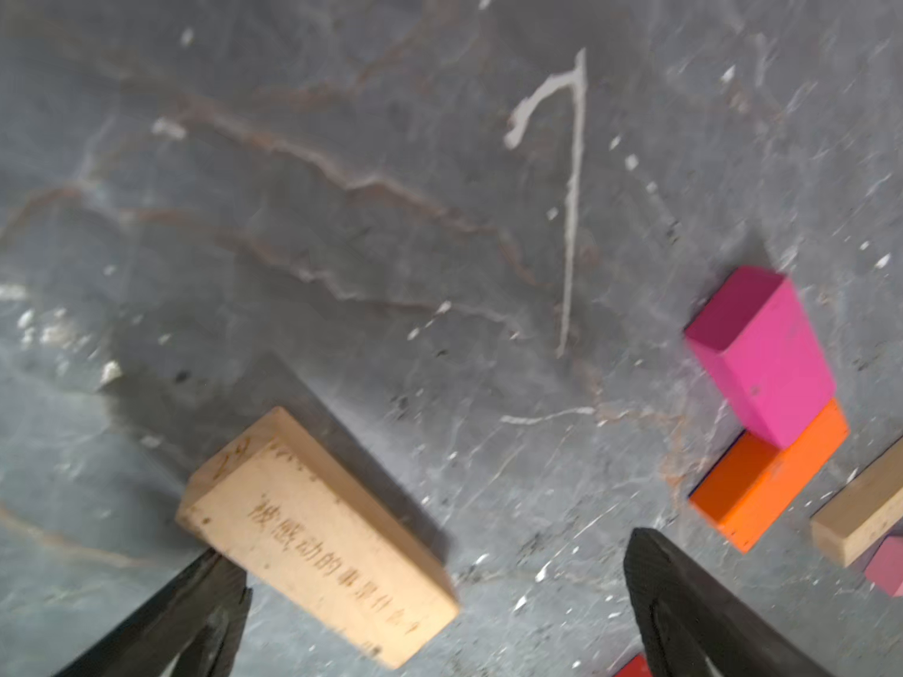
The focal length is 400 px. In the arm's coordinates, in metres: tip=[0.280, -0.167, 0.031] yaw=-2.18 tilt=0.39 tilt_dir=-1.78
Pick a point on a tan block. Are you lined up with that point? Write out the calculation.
Tan block: at (315, 532)
Going straight down, the gripper lands at: (414, 504)
Offset right in the image ≈ -0.027 m
Offset up in the image ≈ 0.011 m (measured in the arm's xy plane; from this camera angle, the point appears below the landing spot)
Image right, in the arm's axes = (cos(yaw), sin(yaw)) = (cos(-2.18), sin(-2.18)) = (-0.572, -0.820)
Image up, in the arm's axes = (-sin(yaw), cos(yaw)) = (0.820, -0.572)
Move = offset right × image right + offset up × image up = -0.027 × (-0.572, -0.820) + 0.011 × (0.820, -0.572) = (0.024, 0.016) m
Target = tip + move = (0.280, -0.167) + (0.024, 0.016) = (0.304, -0.151) m
Distance to move = √(0.024² + 0.016²) = 0.029 m
Lined up (within 0.02 m)? 0.029 ≥ 0.02, so no
